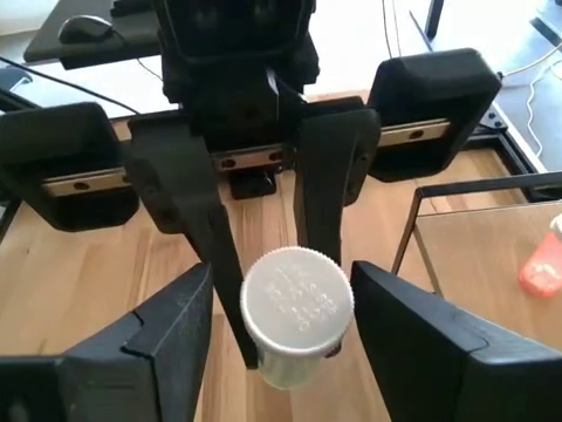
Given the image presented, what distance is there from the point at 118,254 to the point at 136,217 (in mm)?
64

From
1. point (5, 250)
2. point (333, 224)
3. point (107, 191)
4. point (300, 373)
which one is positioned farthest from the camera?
point (5, 250)

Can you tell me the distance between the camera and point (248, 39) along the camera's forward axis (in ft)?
0.44

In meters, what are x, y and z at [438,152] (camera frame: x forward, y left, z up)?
(0.179, -0.072, 0.027)

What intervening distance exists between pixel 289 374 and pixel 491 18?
3001mm

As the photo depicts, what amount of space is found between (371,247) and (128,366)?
440 millimetres

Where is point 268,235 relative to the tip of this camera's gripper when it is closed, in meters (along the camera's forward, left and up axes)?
(0.382, 0.019, -0.012)

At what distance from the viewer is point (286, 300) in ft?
0.28

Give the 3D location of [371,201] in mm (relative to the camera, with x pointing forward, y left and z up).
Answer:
(515, -120, 13)

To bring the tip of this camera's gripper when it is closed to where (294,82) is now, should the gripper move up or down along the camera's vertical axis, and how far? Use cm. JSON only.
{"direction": "up", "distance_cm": 6.8}

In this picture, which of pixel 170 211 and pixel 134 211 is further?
pixel 134 211

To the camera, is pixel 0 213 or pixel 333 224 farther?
pixel 0 213

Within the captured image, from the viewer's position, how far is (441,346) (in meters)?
0.07

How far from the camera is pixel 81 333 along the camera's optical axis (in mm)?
418

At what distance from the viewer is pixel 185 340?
0.07m

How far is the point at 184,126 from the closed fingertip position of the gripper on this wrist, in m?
0.07

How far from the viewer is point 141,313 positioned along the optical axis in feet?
0.23

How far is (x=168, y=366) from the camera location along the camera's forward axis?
0.204 feet

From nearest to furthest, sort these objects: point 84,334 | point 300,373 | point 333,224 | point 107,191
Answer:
point 300,373 → point 333,224 → point 107,191 → point 84,334

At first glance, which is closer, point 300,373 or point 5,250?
point 300,373

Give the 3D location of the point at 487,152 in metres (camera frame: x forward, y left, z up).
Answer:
(0.555, -0.291, 0.082)

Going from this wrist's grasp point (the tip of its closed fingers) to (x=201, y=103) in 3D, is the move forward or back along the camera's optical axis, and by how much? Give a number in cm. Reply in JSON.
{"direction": "forward", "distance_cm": 2.5}

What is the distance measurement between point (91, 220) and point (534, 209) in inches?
12.47

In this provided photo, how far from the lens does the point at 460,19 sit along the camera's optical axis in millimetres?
2501

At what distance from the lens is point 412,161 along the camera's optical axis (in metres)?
0.18

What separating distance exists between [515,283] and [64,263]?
495mm

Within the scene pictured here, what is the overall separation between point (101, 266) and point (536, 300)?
455 millimetres
